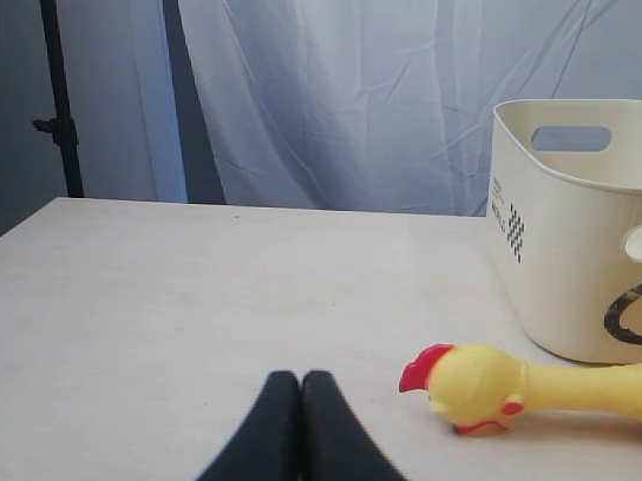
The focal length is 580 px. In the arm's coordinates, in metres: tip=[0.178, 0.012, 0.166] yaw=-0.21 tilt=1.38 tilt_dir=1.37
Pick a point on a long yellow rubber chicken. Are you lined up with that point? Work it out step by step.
Long yellow rubber chicken: pixel (479, 386)
Spot straight below the gripper: below the picture
Gap right in the picture: about 0.108 m
Gap up in the picture: about 0.174 m
Picture right, in the arm's axes = (cos(yaw), sin(yaw)) = (cos(-0.21), sin(-0.21)) = (0.978, -0.208)
Picture up, in the arm's axes = (-sin(yaw), cos(yaw)) = (0.208, 0.978)
Move = gap right * picture right + gap up * picture up = 0.108 * (0.978, -0.208) + 0.174 * (0.208, 0.978) = (0.142, 0.148) m
Goal = tip + move = (0.178, 0.012) + (0.142, 0.148) = (0.320, 0.160) m
Distance to move = sqrt(0.142^2 + 0.148^2) = 0.205 m
Lined up (within 0.02 m)? 0.205 >= 0.02, so no
